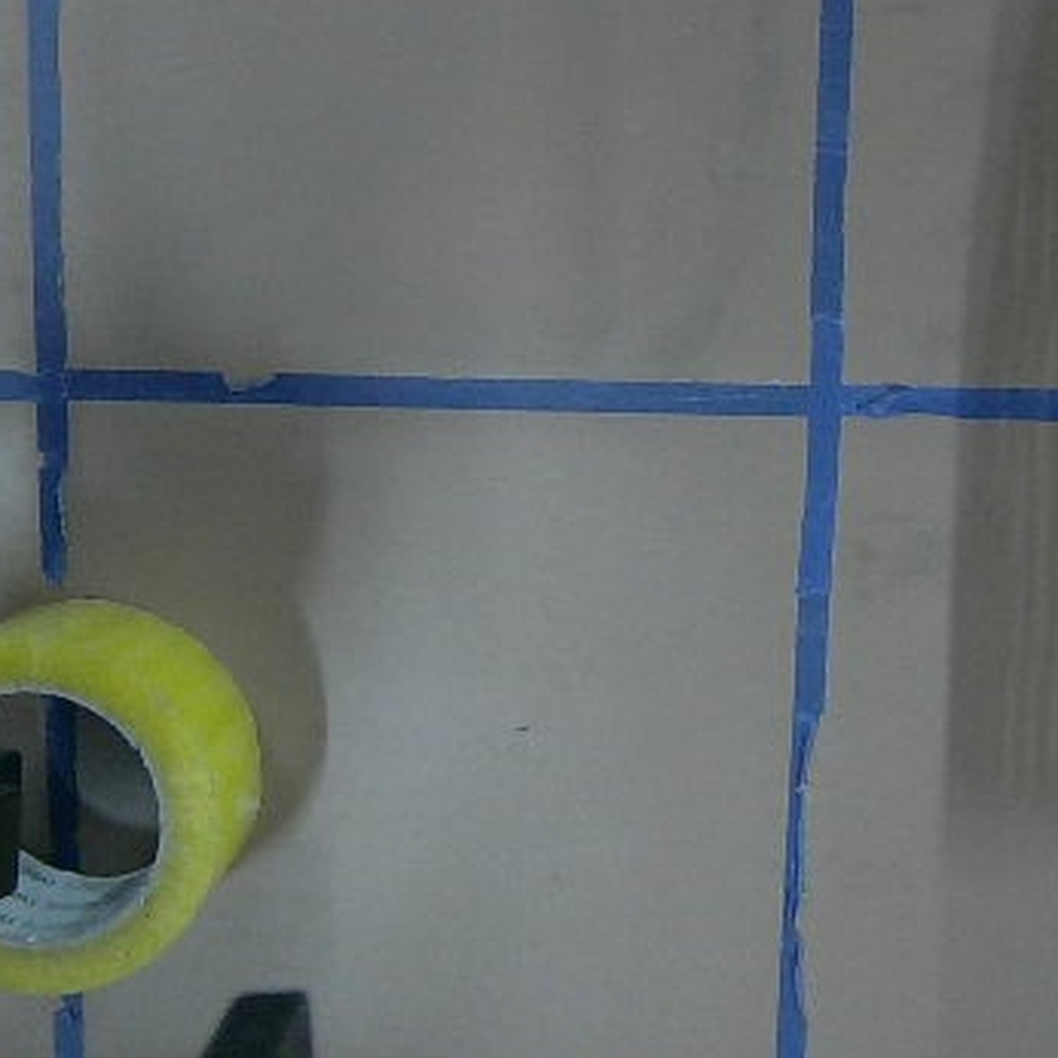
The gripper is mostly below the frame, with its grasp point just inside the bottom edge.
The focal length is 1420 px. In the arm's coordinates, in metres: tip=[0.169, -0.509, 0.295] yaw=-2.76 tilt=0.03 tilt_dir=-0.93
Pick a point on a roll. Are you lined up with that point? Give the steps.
Roll: pixel (68, 931)
Going straight down, the gripper lands at: (684, 620)
Error right in the picture ~ -0.189 m
Error up in the picture ~ -0.086 m
Picture right, in the arm's axes = (cos(yaw), sin(yaw)) = (cos(-2.76), sin(-2.76)) = (-0.928, -0.372)
Picture up, in the arm's axes = (-sin(yaw), cos(yaw)) = (0.372, -0.928)
Move = error right * picture right + error up * picture up = -0.189 * (-0.928, -0.372) + (-0.086) * (0.372, -0.928) = (0.143, 0.150) m
Target = tip + move = (0.169, -0.509) + (0.143, 0.150) = (0.312, -0.359) m
Distance to move = sqrt(0.143**2 + 0.150**2) = 0.207 m
Lined up (within 0.02 m)? 0.207 >= 0.02, so no
